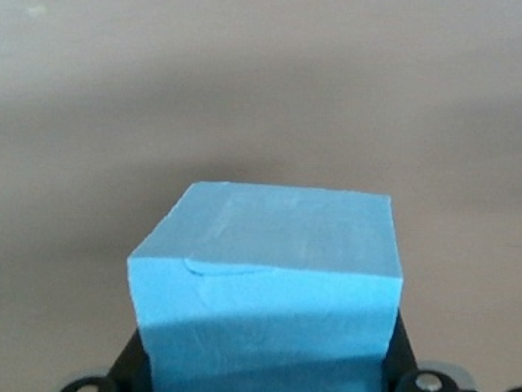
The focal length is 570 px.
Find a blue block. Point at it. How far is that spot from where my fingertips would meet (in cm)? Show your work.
Where the fingertips would meet: pixel (273, 331), depth ~ 16.4 cm
Blue block: pixel (266, 287), depth ~ 12.8 cm
Forward = object depth - fingertip depth = 12.8 - 16.4 = -3.6 cm
Right of the fingertips ~ 0.1 cm
Down from the fingertips ~ -2.3 cm
Straight-line distance = sqrt(forward**2 + right**2 + down**2) = sqrt((-3.6)**2 + 0.1**2 + (-2.3)**2) = 4.3 cm
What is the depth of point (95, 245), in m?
0.347
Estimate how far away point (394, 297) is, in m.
0.127
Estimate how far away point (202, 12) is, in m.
0.308
